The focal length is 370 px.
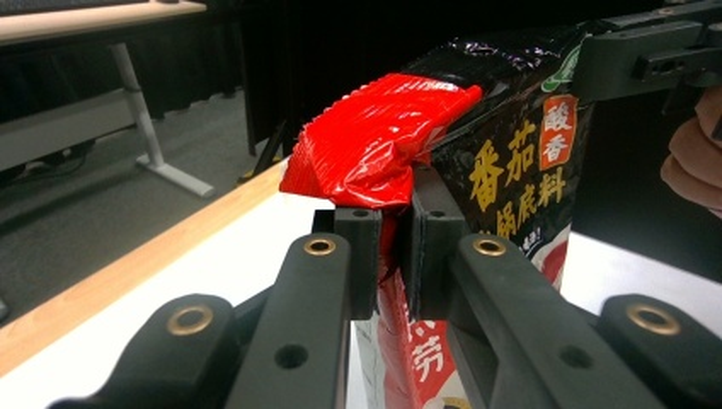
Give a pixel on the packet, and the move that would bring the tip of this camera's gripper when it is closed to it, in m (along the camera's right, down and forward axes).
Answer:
[383, 144], offset (0.001, -0.012, -0.009)

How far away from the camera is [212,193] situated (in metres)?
1.61

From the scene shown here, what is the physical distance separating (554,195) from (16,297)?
155.3cm

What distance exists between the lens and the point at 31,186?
5.312 ft

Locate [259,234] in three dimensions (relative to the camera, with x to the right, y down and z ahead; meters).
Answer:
(-0.121, 0.035, 0.442)

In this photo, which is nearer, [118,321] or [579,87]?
[579,87]

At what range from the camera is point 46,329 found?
328 millimetres

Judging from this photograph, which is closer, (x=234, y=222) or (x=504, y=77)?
(x=504, y=77)

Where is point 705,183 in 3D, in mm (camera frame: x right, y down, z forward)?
(169, -11, 180)

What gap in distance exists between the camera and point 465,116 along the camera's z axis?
110 millimetres

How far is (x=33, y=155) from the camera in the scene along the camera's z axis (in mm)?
1339

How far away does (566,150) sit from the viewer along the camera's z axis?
0.531 ft

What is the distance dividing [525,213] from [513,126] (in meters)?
0.04

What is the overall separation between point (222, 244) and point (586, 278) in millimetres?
408

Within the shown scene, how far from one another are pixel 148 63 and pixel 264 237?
6.816 feet

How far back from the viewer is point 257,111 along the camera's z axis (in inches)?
59.73

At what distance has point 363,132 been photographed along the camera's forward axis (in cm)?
10.3

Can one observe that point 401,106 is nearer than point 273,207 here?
Yes
